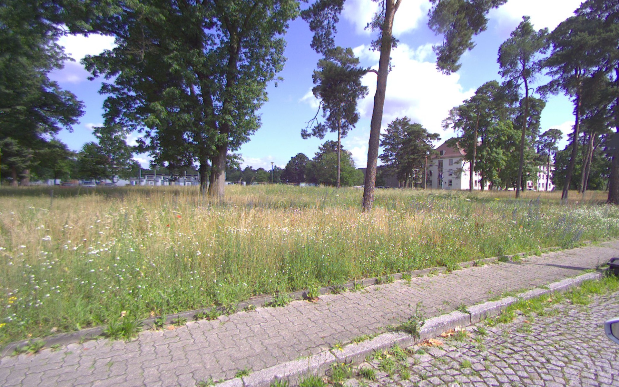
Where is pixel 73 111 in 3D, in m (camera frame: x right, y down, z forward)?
(-22.07, -7.55, 29.46)

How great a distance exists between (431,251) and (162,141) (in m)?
25.8

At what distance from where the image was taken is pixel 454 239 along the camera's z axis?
6570 millimetres

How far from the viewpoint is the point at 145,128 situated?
23.4 m

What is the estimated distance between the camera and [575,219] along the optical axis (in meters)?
9.64

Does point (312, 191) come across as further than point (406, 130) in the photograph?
No

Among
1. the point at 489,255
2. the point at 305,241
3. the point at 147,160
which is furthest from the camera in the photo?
the point at 147,160

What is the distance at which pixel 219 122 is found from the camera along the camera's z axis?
1001 inches

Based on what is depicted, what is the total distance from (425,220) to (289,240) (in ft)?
10.1

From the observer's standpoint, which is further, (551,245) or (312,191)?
(312,191)

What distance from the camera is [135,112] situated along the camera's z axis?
22.9 m

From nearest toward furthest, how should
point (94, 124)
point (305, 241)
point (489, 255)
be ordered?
point (305, 241) → point (489, 255) → point (94, 124)

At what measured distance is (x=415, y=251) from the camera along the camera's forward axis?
5.56m

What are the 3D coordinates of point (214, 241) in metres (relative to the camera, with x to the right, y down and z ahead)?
(-1.37, 0.62, 4.48)

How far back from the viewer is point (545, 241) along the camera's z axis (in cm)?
782

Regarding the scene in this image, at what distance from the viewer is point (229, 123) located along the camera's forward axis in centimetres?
2679

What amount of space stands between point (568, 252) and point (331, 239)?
18.5 feet

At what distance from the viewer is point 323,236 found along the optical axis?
562cm

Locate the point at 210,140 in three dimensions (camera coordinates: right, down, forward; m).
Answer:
(-7.70, -4.05, 24.10)

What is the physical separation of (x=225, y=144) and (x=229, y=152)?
2581 millimetres

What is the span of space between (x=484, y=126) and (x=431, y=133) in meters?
9.35

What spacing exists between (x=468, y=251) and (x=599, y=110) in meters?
25.5

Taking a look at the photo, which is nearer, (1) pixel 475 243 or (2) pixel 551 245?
(1) pixel 475 243
